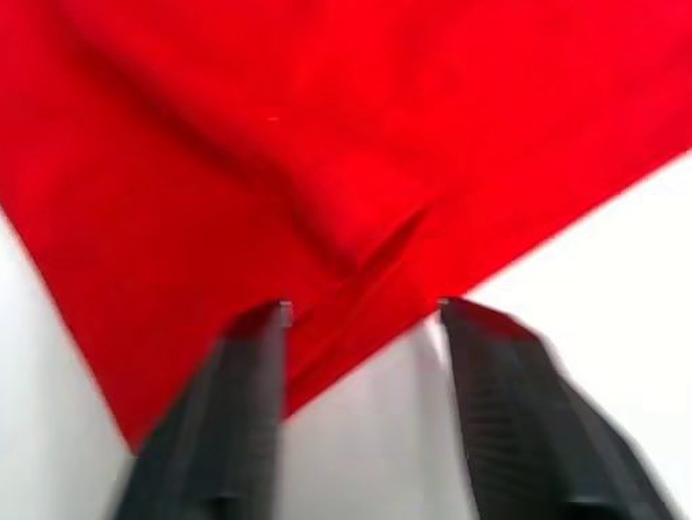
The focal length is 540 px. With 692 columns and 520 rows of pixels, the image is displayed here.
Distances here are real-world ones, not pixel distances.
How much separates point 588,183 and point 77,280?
11.6 centimetres

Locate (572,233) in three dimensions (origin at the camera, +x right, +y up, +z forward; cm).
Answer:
(4.8, 0.6, 11.4)

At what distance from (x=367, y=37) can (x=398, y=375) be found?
8.3 cm

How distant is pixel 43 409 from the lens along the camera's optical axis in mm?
116

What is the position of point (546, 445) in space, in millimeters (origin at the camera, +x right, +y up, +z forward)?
(23, -21, 62)

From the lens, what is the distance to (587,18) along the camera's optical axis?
131mm

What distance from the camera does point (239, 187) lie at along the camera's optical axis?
120 mm

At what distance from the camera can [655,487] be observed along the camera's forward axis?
6.1 cm

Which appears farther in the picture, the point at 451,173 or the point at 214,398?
the point at 451,173

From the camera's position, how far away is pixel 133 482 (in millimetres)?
60

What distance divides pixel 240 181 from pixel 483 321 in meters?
0.064

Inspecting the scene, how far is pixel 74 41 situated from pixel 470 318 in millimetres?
132

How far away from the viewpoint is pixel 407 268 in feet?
0.357

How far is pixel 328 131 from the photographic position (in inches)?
4.77

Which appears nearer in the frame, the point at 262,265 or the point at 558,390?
the point at 558,390

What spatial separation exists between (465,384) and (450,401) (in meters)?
0.024

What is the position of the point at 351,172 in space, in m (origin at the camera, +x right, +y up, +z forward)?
(0.001, 0.018, 0.113)

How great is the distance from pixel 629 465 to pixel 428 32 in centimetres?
10.8

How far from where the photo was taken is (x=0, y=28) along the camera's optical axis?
149 millimetres

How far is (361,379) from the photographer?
0.347ft
